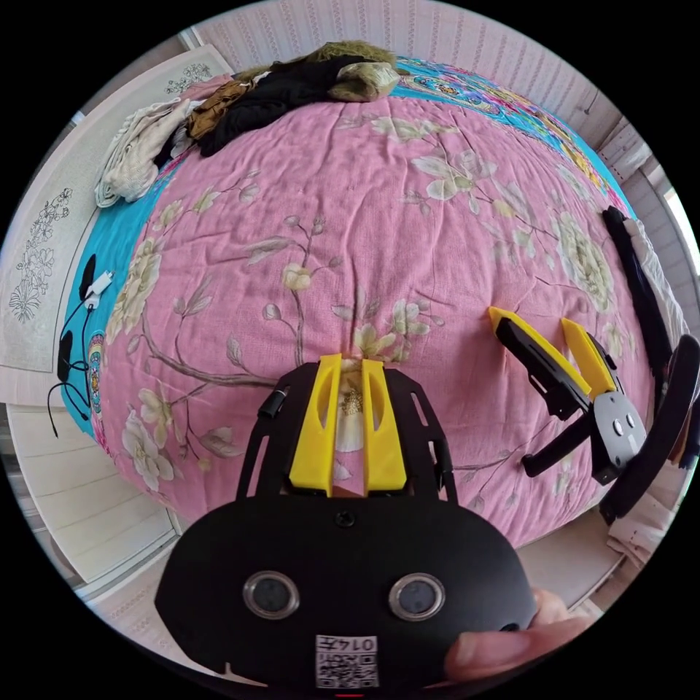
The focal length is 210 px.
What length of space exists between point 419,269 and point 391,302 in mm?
56

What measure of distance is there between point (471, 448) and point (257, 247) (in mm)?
356

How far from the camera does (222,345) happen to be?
21.1 centimetres

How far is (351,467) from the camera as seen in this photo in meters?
0.20

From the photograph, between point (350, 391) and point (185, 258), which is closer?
point (350, 391)

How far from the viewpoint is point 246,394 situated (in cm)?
20.5

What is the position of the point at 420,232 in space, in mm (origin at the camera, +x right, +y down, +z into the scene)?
(84, -154, 222)

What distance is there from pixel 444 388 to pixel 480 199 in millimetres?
307

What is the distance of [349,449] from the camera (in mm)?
200

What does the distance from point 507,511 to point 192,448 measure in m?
0.44

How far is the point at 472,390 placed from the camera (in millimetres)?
202

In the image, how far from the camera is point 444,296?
21.3 cm

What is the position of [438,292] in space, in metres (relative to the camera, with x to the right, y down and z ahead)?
(0.096, -0.072, 0.213)

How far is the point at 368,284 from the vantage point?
0.697ft

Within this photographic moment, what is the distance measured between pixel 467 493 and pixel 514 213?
0.43 m

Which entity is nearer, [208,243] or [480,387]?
[480,387]

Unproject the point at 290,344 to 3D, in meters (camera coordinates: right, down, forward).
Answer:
(-0.066, -0.012, 0.208)

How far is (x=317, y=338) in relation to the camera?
20.6 centimetres

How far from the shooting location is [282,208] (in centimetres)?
23.0

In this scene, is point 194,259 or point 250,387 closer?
point 250,387

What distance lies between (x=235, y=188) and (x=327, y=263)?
24.9cm
